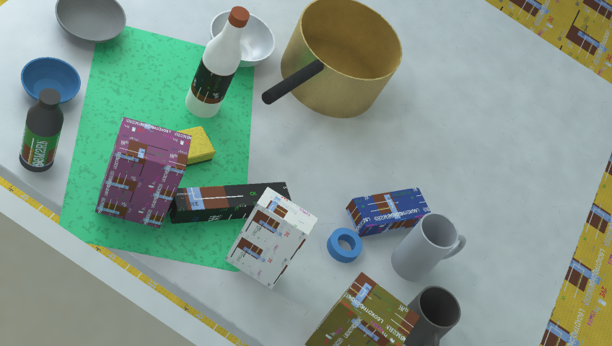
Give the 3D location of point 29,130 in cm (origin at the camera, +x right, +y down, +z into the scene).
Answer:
(-40.1, -6.2, 134.4)

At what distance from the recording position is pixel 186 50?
1.67 metres

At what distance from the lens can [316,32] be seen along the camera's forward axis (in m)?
1.78

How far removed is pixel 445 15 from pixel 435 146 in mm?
378

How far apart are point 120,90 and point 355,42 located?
485 millimetres

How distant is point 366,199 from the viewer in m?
1.57

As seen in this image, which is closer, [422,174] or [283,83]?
[283,83]

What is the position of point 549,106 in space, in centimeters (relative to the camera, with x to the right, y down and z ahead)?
(51.1, -14.0, 193.7)

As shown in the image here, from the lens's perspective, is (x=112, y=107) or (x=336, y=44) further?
(x=336, y=44)

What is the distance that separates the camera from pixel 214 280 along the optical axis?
141.9cm

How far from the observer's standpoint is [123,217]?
1.42 m

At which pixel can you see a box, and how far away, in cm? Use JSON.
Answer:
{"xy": [219, 202], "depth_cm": 145.5}

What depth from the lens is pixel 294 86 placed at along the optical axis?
60.32 inches

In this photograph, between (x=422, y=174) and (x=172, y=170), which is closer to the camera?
(x=172, y=170)

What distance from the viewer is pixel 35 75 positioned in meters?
1.51

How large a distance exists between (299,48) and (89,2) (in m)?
0.38

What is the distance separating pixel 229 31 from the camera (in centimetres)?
144.7

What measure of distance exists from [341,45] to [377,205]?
391 mm
